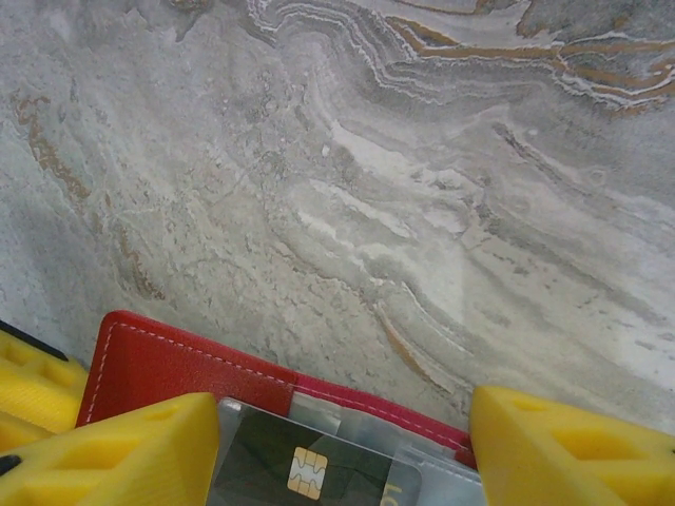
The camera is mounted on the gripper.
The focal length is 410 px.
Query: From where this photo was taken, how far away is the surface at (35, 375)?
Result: 11.8cm
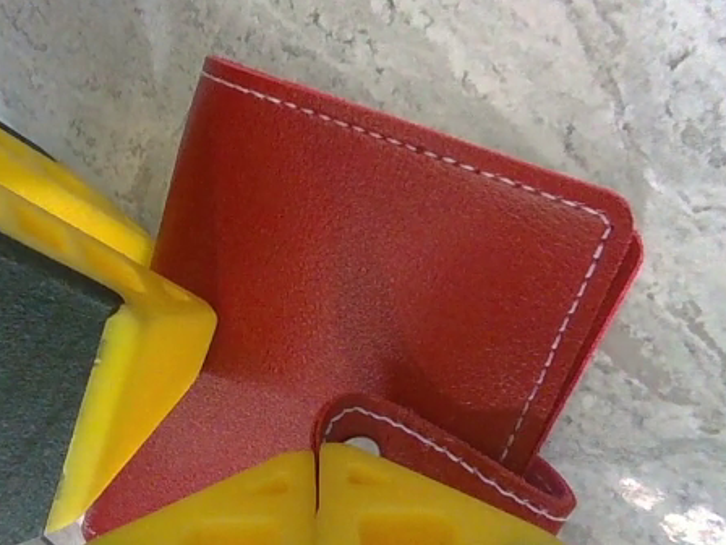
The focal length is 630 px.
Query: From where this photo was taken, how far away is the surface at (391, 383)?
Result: 10.6cm
